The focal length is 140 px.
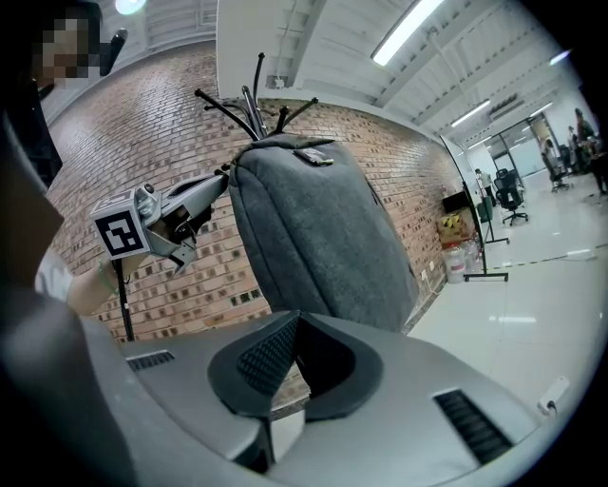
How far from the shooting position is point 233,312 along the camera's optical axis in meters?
0.665

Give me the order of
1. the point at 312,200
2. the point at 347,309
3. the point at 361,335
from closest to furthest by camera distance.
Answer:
1. the point at 361,335
2. the point at 347,309
3. the point at 312,200

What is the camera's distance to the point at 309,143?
0.843ft

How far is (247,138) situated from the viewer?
0.849 meters

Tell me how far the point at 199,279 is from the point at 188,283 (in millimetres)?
70

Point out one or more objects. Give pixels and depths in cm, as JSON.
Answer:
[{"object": "bag", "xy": [313, 238], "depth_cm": 15.3}]

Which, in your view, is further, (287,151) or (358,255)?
(287,151)

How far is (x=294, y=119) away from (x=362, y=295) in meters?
1.396

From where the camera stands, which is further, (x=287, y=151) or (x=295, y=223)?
(x=287, y=151)

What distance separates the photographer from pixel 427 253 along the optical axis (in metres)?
1.303

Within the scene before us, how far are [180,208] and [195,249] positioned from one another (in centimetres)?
7.9

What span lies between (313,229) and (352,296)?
8.6cm

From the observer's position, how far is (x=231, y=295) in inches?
26.69

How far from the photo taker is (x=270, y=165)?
174mm

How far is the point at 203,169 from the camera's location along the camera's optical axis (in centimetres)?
72.8

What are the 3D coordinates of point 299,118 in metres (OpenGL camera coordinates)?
(-0.019, 1.056, -1.030)

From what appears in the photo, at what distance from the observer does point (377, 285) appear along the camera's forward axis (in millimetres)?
158

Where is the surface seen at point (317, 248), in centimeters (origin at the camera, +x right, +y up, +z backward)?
(1.7, -1.0, -15.1)
